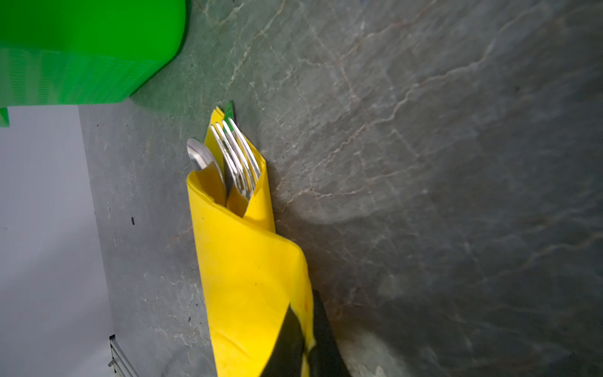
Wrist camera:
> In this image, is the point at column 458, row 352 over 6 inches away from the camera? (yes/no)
no
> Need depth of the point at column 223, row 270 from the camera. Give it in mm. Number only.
122
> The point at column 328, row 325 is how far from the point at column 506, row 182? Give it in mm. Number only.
68
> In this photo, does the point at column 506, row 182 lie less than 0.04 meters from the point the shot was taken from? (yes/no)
no
